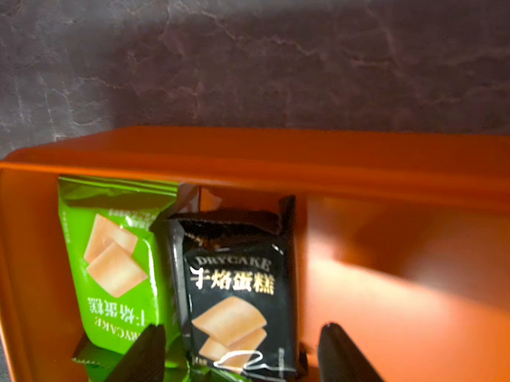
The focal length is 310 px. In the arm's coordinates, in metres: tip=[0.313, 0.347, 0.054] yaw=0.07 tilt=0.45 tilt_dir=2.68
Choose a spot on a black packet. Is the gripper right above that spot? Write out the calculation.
Black packet: at (232, 246)
Where the gripper would land: (265, 297)
Gap right in the image: about -0.012 m
Gap up in the image: about 0.019 m
Image right, in the arm's axes = (cos(yaw), sin(yaw)) = (cos(0.07), sin(0.07)) = (0.998, 0.070)
Image up, in the arm's axes = (-sin(yaw), cos(yaw)) = (-0.070, 0.998)
Move = gap right * image right + gap up * image up = -0.012 * (0.998, 0.070) + 0.019 * (-0.070, 0.998) = (-0.013, 0.018) m
Target = tip + move = (0.313, 0.347) + (-0.013, 0.018) = (0.300, 0.365) m
Distance to move = sqrt((-0.013)^2 + 0.018^2) = 0.022 m
Lined up (within 0.02 m)? 0.022 >= 0.02, so no
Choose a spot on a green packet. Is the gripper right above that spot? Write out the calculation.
Green packet: at (108, 210)
Where the gripper would land: (265, 297)
Gap right in the image: about -0.058 m
Gap up in the image: about 0.029 m
Image right, in the arm's axes = (cos(yaw), sin(yaw)) = (cos(0.07), sin(0.07)) = (0.998, 0.070)
Image up, in the arm's axes = (-sin(yaw), cos(yaw)) = (-0.070, 0.998)
Move = gap right * image right + gap up * image up = -0.058 * (0.998, 0.070) + 0.029 * (-0.070, 0.998) = (-0.060, 0.025) m
Target = tip + move = (0.313, 0.347) + (-0.060, 0.025) = (0.253, 0.372) m
Distance to move = sqrt((-0.060)^2 + 0.025^2) = 0.065 m
Lined up (within 0.02 m)? 0.065 >= 0.02, so no
